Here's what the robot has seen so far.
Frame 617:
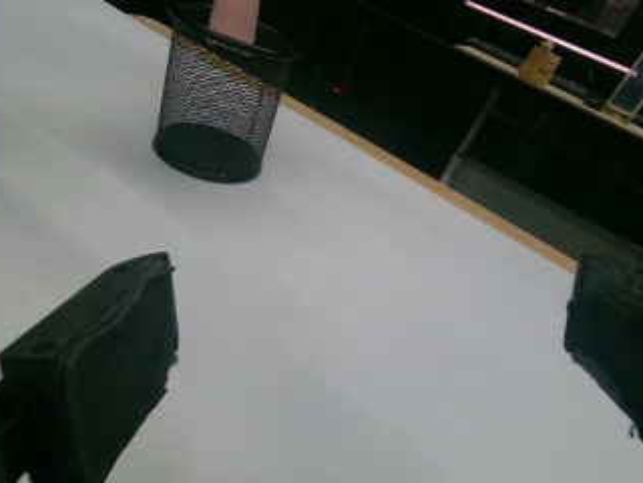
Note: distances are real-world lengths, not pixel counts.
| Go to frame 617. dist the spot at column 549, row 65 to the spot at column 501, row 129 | 477 mm |
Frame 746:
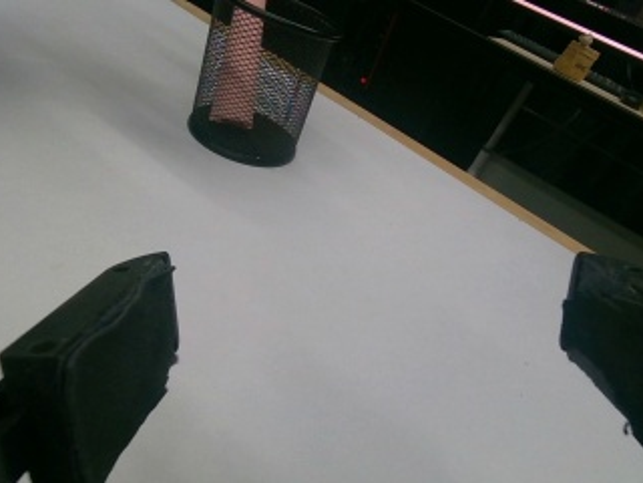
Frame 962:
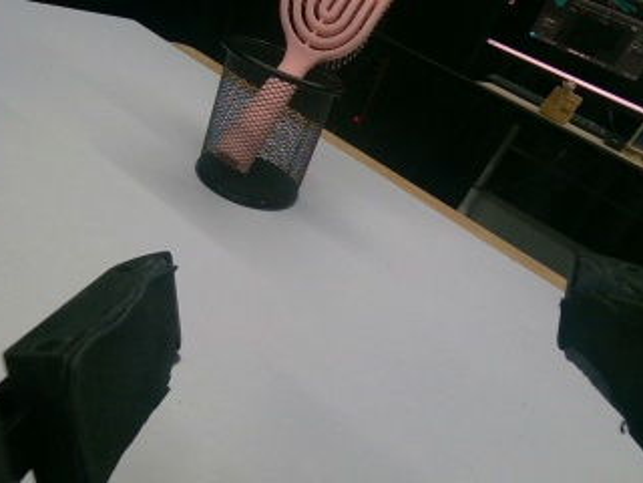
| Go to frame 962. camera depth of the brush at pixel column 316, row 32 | 328 mm |
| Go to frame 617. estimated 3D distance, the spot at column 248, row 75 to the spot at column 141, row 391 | 242 mm |
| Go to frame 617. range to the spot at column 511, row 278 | 357 mm |
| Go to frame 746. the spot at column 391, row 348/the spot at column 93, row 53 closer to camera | the spot at column 391, row 348 |
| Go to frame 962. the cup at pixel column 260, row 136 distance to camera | 297 mm |
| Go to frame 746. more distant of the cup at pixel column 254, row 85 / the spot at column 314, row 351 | the cup at pixel column 254, row 85 |
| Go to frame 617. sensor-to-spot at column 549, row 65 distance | 1132 mm |
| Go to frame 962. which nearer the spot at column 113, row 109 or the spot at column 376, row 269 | the spot at column 376, row 269 |
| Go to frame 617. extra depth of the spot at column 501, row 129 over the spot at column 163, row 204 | 1328 mm |
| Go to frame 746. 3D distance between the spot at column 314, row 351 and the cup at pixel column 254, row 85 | 174 mm |
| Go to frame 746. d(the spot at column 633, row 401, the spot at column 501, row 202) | 455 mm |
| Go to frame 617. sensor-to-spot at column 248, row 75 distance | 279 mm |
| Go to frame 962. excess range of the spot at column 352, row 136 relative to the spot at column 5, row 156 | 1650 mm |
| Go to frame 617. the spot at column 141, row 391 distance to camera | 76 mm |
